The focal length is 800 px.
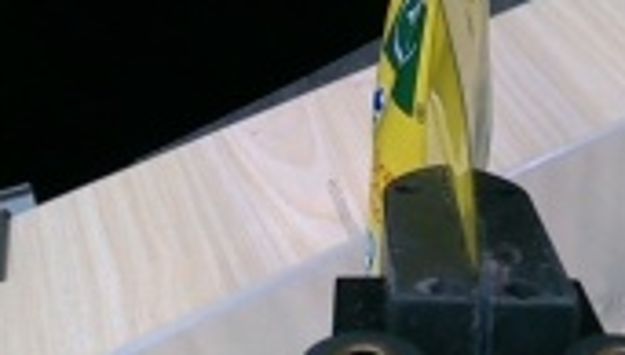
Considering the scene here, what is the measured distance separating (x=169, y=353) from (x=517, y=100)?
0.233 metres

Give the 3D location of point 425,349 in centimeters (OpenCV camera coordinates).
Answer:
(1.1, 1.7, 7.9)

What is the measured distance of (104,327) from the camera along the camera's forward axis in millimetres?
362

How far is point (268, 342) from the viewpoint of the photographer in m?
0.259

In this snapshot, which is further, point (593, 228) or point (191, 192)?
point (191, 192)

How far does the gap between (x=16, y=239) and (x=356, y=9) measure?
72.4cm

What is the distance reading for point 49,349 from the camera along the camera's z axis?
36.0cm

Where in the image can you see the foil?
[433, 49]

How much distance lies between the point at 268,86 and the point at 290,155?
0.688 m

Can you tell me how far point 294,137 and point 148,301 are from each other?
0.112 meters

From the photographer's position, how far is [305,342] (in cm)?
26.5

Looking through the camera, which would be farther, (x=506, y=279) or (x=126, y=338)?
(x=126, y=338)

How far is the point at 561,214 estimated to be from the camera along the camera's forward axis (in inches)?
10.87

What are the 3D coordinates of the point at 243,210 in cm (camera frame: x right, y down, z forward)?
(-3.3, 1.6, 38.9)

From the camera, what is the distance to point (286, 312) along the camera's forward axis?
0.254 metres

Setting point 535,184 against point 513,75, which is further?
point 513,75

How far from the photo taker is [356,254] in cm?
25.1

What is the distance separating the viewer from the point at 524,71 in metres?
0.413
